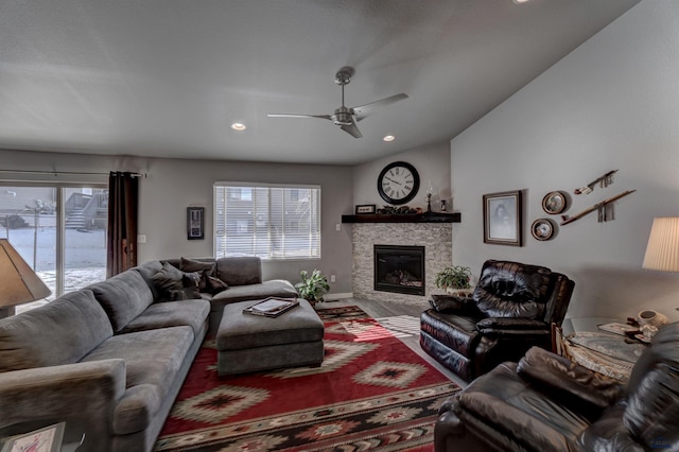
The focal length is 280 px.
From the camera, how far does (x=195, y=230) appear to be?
470 cm

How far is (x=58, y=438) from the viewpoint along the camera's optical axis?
3.57 feet

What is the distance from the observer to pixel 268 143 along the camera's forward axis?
4164mm

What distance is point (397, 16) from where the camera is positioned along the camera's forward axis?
208 centimetres

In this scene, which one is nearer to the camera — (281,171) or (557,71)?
(557,71)

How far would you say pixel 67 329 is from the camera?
1.86 metres

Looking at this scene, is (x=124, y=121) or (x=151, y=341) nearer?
(x=151, y=341)

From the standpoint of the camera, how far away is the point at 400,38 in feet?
7.58

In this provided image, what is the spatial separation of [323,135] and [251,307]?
96.2 inches

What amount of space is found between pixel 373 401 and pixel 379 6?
2.88 m

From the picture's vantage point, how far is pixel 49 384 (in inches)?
55.2

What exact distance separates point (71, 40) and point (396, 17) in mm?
2333

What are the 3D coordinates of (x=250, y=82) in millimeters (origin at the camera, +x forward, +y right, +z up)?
(2678, -833, 1351)

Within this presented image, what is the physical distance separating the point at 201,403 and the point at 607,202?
3887mm

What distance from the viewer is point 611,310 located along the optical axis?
261 cm

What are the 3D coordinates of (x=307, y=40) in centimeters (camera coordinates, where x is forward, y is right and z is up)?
(220, -25, 143)

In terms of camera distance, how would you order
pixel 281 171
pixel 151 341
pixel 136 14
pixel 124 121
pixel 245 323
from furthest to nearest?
pixel 281 171, pixel 124 121, pixel 245 323, pixel 151 341, pixel 136 14

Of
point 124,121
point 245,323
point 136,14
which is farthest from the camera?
point 124,121

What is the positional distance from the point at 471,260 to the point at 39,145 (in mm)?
6258

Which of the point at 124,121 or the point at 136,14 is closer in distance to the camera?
the point at 136,14

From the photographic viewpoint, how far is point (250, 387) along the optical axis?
2.40 meters

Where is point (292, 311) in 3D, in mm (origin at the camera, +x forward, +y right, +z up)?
(2910, -482, -872)

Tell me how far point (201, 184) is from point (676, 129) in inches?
217
